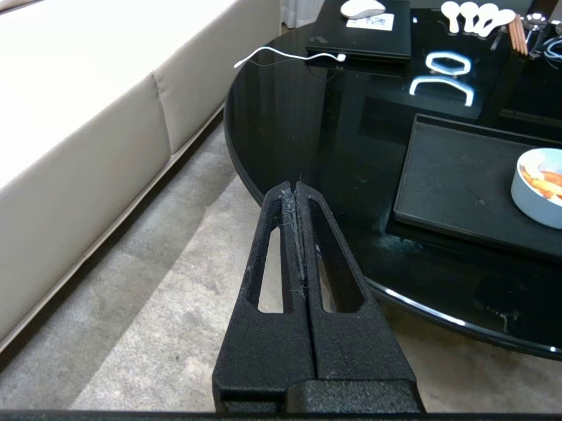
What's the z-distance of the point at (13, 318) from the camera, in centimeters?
66.5 centimeters
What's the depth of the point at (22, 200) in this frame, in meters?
0.616 meters
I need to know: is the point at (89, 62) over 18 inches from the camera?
yes
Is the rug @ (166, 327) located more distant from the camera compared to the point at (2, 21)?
no
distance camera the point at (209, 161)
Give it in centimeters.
125.2 centimeters
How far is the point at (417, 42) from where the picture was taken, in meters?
0.901 meters
